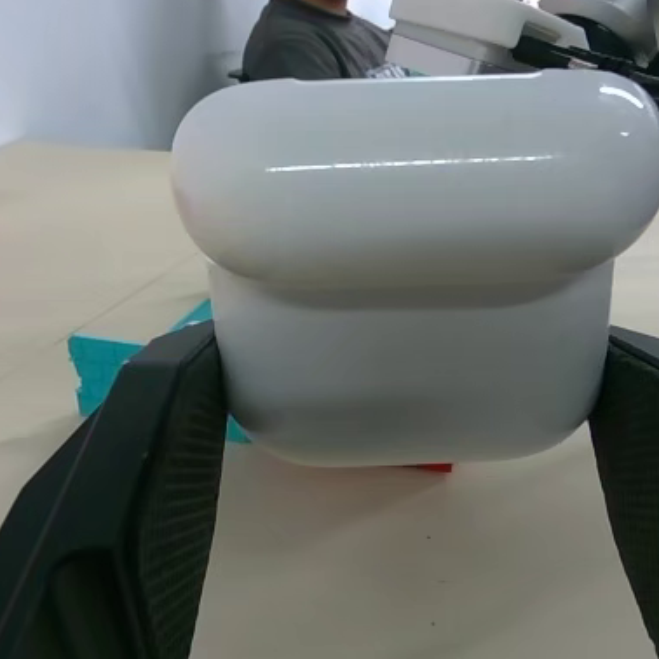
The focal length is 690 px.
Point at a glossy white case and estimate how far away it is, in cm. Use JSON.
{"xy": [408, 237], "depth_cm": 7.3}
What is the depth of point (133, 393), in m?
0.075
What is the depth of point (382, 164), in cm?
7.3
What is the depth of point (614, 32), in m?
0.254
